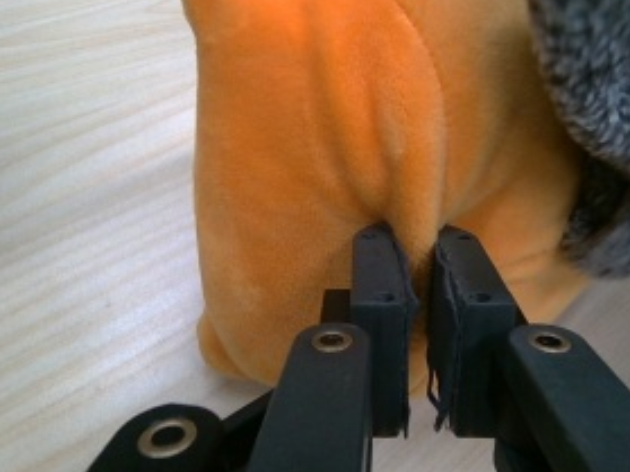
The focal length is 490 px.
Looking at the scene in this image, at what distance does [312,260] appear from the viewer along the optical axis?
4.07 inches

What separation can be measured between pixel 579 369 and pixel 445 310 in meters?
0.025

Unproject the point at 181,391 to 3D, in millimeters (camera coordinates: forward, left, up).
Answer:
(152, 40, -47)

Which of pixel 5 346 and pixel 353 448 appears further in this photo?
pixel 5 346

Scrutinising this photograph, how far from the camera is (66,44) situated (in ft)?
0.763

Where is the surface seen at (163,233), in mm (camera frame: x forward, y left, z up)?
(182, 53, 1)

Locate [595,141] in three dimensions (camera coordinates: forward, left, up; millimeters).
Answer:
(91, -55, 19)

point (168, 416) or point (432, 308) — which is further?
point (432, 308)

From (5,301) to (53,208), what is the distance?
3.7 cm

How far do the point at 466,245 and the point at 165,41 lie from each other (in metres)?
0.204

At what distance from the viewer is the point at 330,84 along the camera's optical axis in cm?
9.1

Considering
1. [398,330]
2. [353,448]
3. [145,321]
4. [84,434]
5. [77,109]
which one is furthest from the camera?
[77,109]

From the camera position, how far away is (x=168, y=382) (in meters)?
0.153

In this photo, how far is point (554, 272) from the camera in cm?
11.8

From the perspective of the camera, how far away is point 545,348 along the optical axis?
2.62 inches

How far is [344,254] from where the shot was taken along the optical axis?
103 millimetres

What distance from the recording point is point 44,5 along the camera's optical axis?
0.245 meters

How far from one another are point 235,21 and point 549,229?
7.8 cm

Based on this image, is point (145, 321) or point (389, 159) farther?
point (145, 321)

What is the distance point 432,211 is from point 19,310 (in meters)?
0.134

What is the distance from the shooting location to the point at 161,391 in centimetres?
15.2

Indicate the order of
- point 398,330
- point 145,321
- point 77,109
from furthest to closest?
point 77,109 → point 145,321 → point 398,330
